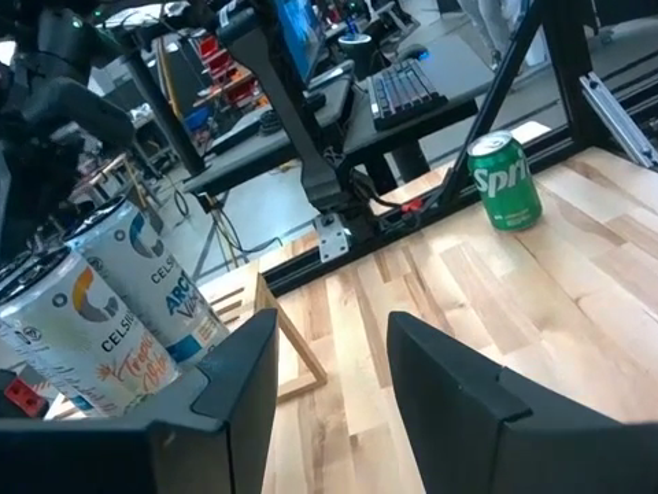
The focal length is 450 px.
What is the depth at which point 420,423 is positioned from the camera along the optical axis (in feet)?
0.285

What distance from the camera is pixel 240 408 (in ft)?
0.203

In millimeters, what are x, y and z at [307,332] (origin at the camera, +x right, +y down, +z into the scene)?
(-32, 124, 642)

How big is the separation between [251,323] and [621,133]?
683mm

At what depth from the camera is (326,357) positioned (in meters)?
0.582

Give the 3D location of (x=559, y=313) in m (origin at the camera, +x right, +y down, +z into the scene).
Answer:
(0.236, 0.069, 0.475)

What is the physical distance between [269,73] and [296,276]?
1.082 feet

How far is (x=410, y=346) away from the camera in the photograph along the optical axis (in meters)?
0.090

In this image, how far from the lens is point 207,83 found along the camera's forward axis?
4.658 meters

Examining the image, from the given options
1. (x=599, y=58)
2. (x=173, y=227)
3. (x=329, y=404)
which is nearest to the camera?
(x=329, y=404)

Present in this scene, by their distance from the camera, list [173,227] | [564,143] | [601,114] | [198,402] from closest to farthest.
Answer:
[198,402]
[601,114]
[564,143]
[173,227]

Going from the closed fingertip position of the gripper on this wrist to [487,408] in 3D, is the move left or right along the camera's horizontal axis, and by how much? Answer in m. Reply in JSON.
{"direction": "right", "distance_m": 0.021}

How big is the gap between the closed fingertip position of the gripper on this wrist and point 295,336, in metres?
0.416

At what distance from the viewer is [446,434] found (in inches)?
2.99

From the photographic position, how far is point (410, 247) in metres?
0.701

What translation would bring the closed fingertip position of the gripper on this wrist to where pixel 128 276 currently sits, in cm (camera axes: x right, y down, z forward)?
(-14.0, 0.0, 18.5)

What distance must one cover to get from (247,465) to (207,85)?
508.6cm

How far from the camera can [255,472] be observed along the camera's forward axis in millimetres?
77

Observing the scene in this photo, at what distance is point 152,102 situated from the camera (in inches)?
42.82

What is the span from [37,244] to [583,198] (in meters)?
0.625

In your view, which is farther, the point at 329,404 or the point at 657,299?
the point at 329,404

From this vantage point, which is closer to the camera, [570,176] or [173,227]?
[570,176]

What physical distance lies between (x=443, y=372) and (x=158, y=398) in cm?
4.6

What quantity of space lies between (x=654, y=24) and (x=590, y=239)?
11.424 feet

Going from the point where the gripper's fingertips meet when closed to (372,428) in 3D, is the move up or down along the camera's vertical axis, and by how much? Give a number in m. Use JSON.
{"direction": "down", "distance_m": 0.167}

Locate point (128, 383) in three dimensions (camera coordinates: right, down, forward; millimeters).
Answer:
(-125, 85, 265)

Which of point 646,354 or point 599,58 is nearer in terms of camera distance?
point 646,354
